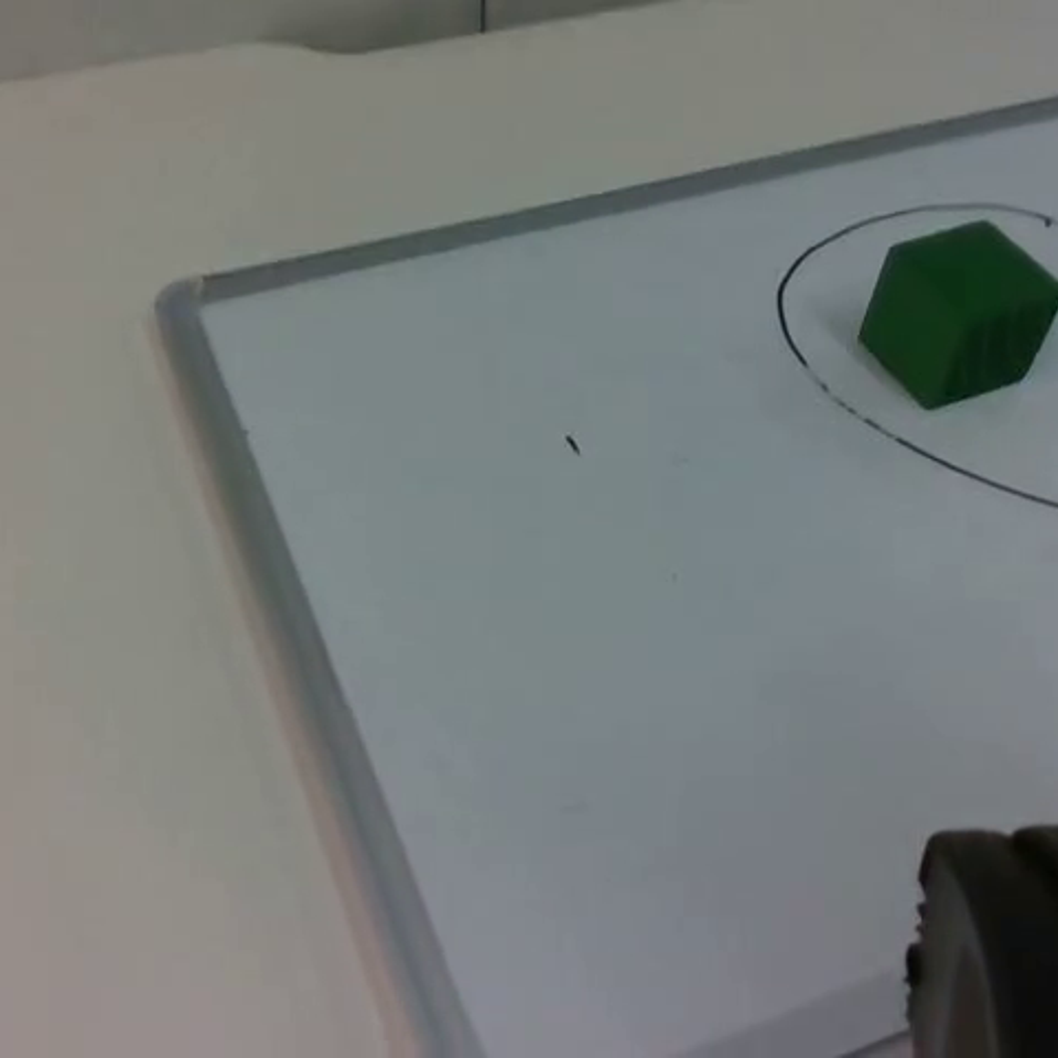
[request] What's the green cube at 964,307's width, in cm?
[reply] My estimate is 7.6 centimetres.
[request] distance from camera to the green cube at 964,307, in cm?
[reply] The green cube at 964,307 sits about 52.0 centimetres away.
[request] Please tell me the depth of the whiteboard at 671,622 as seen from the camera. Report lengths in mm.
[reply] Maybe 480 millimetres.
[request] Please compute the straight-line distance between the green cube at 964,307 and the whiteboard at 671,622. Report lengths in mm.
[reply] Looks like 171 millimetres.
